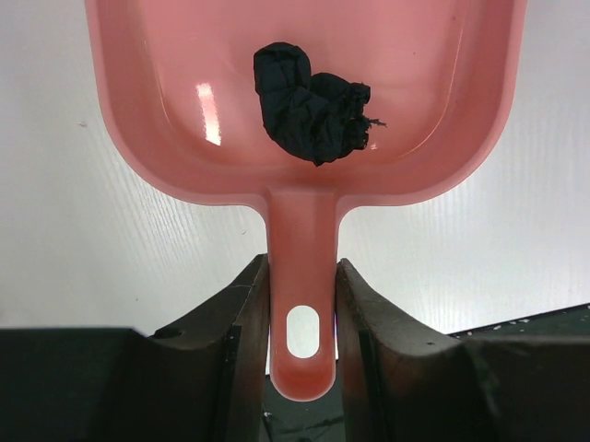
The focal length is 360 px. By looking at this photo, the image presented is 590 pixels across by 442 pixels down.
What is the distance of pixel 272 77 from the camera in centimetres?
12.5

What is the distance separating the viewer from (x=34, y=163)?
0.734ft

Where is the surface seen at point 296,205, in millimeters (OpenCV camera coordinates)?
(-1, -6, 128)

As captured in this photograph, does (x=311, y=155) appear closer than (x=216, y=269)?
Yes

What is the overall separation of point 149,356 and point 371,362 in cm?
3.2

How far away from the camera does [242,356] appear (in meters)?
0.08

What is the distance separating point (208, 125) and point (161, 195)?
0.350ft

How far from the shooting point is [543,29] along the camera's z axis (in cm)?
21.3

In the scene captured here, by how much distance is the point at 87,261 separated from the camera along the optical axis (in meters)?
0.25

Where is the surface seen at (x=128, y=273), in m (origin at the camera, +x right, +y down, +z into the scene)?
(-0.121, 0.037, 0.254)

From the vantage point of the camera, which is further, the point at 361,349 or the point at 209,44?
the point at 209,44

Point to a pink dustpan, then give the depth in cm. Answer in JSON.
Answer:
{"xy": [185, 110], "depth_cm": 14.5}

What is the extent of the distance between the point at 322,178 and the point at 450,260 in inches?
6.61

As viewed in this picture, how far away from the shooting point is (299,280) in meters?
0.13

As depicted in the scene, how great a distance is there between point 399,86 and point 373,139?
22 mm

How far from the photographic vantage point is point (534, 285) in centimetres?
27.8

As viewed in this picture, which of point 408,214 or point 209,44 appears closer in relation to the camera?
point 209,44

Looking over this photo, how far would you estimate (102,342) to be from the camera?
0.113 ft
